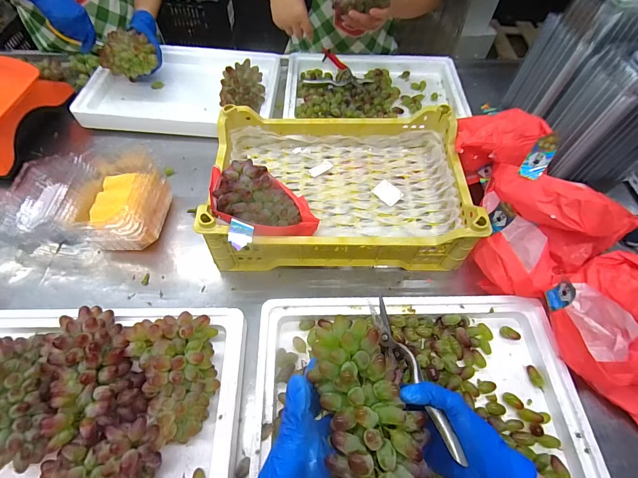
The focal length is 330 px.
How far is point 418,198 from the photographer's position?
25.03 inches

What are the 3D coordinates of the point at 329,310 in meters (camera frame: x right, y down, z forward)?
(0.016, 0.115, 0.528)

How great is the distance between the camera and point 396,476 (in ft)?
0.861

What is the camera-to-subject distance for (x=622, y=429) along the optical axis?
1.567ft

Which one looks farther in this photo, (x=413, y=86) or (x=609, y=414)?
(x=413, y=86)

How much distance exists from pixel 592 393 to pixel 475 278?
0.759 feet

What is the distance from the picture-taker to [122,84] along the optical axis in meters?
0.823

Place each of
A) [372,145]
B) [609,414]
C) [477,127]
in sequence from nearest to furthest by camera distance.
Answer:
[609,414]
[477,127]
[372,145]

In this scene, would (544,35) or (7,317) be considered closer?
(7,317)

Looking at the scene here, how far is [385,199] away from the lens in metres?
0.635

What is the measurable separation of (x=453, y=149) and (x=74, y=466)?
0.741m

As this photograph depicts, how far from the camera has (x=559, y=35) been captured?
2.361 feet

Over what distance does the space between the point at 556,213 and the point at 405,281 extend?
0.876 feet

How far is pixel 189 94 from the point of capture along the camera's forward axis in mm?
839

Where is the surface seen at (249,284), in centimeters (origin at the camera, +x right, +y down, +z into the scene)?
(-12.6, 8.2, 59.3)

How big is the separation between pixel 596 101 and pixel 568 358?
1.625 feet

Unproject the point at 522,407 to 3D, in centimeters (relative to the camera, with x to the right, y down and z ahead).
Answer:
(28.9, 23.9, 46.8)

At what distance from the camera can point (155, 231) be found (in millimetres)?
606

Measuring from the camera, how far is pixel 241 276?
60.1 centimetres

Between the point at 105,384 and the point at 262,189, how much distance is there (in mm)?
340

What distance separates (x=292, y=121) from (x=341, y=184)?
0.167m

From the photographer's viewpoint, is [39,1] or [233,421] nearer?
[233,421]

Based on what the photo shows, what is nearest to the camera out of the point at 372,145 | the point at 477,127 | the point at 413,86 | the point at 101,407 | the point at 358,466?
the point at 358,466
